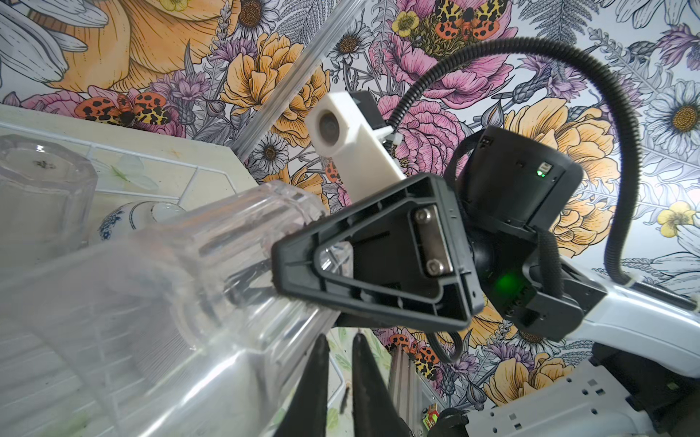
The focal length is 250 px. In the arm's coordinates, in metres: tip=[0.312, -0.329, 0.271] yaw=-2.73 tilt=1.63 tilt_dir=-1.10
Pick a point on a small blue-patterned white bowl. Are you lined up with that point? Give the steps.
Small blue-patterned white bowl: pixel (121, 221)
Where the gripper would land, going straight down: (339, 352)
Error right in the picture ≈ -0.155 m
Error up in the picture ≈ 0.183 m
Picture right, in the arm's axes = (cos(yaw), sin(yaw)) = (cos(-2.73), sin(-2.73)) = (-0.916, -0.400)
Picture up, in the arm's axes = (-sin(yaw), cos(yaw)) = (0.400, -0.916)
Move = error right * picture right + error up * picture up = -0.155 * (-0.916, -0.400) + 0.183 * (0.400, -0.916) = (0.215, -0.106) m
Goal = tip + move = (0.312, -0.329) + (0.215, -0.106) = (0.527, -0.435) m
Distance to move = sqrt(0.215^2 + (-0.106)^2) = 0.240 m
Lined up (within 0.02 m)? 0.240 >= 0.02, so no
